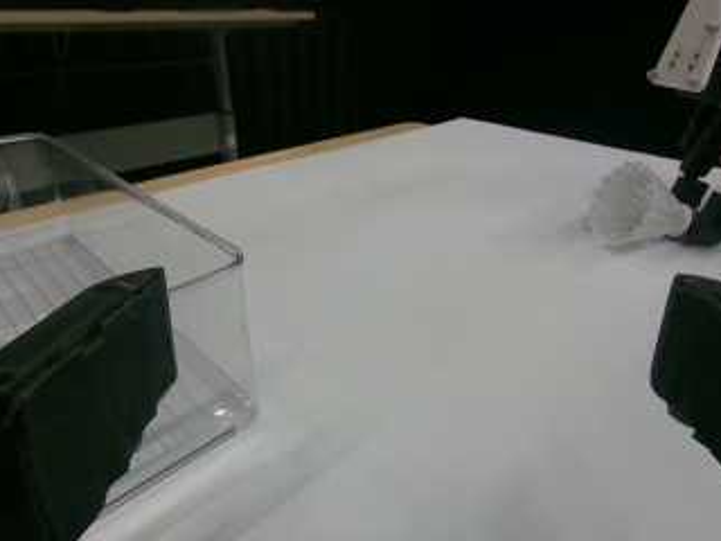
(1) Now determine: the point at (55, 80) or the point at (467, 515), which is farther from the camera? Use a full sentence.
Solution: Ranking the point at (55, 80) and the point at (467, 515) by depth, the farther comes out as the point at (55, 80).
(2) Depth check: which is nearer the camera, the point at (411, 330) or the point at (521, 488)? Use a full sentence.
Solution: Checking the point at (411, 330) against the point at (521, 488), the one with less depth is the point at (521, 488).
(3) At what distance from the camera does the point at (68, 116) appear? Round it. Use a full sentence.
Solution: The estimated depth of the point at (68, 116) from the camera is 177 cm.
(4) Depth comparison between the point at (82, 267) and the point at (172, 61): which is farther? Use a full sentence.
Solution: Checking the point at (82, 267) against the point at (172, 61), the farther from the camera turns out to be the point at (172, 61).
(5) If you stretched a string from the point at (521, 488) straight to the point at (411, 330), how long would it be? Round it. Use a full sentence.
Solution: As the crow flies, the point at (521, 488) to the point at (411, 330) is 11 cm.
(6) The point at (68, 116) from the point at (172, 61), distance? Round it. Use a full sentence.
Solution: In the real scene, the point at (68, 116) and the point at (172, 61) are separated by 42 cm, point to point.
